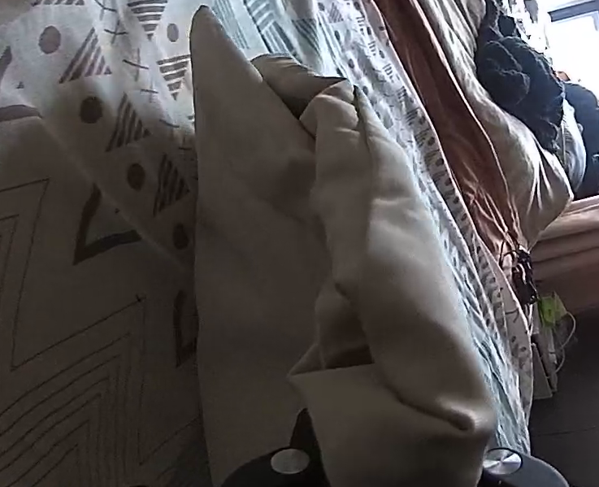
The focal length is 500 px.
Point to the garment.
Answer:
[362,273]

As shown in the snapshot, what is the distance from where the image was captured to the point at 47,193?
20.3cm

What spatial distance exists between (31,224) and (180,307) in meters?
0.094

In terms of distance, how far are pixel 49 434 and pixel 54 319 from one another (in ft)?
0.159

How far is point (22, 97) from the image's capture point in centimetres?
19.7

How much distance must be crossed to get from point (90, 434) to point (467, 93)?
3.008ft

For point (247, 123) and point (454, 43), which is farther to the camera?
point (454, 43)

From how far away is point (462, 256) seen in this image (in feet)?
2.725

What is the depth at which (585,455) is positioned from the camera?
155.0 cm

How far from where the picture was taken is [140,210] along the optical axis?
0.249 metres

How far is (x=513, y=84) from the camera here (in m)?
1.075

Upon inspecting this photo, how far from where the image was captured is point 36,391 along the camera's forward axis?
0.589ft

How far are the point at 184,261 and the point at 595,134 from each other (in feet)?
6.540

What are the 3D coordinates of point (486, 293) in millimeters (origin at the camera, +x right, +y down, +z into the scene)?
(354, 96, 903)

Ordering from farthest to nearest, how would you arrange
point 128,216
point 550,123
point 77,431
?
point 550,123 > point 128,216 > point 77,431

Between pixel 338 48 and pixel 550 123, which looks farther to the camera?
pixel 550 123

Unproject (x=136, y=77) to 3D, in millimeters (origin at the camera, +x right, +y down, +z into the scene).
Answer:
(-97, -94, 268)

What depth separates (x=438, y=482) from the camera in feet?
0.216
